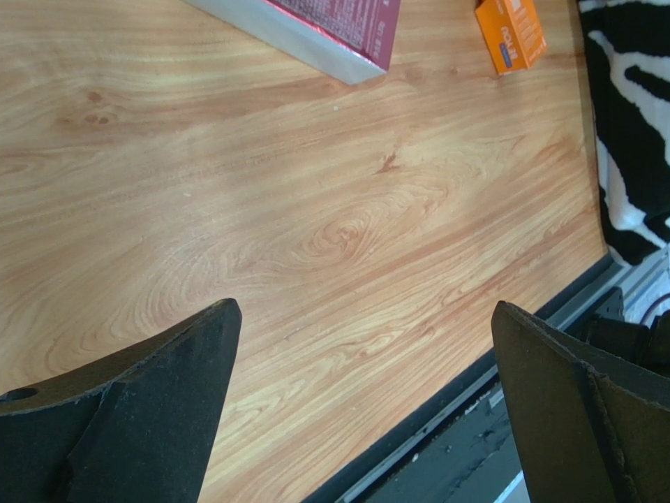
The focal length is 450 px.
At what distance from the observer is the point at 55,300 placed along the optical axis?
226mm

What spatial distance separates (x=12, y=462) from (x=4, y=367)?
0.20 metres

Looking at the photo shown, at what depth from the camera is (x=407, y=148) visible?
1.162ft

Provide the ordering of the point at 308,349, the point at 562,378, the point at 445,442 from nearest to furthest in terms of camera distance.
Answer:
the point at 562,378 < the point at 308,349 < the point at 445,442

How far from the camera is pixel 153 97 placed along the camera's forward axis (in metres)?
0.24

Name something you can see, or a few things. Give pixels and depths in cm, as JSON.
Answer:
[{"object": "red cartons", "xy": [335, 26], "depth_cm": 25.9}]

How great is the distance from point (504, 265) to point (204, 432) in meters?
0.38

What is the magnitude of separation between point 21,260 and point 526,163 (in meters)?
0.42

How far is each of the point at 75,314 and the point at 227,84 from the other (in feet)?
0.49

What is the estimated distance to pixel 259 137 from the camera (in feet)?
0.92

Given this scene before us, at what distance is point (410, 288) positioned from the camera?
0.37 metres

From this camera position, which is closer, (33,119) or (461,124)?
(33,119)

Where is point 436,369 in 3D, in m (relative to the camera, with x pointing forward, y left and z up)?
(0.392, -0.090, -0.104)

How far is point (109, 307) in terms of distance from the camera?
24.0cm

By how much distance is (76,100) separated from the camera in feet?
0.74

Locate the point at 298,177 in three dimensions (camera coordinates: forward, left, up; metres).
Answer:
(0.299, 0.023, 0.048)

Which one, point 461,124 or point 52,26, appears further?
point 461,124

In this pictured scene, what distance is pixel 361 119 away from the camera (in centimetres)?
32.5
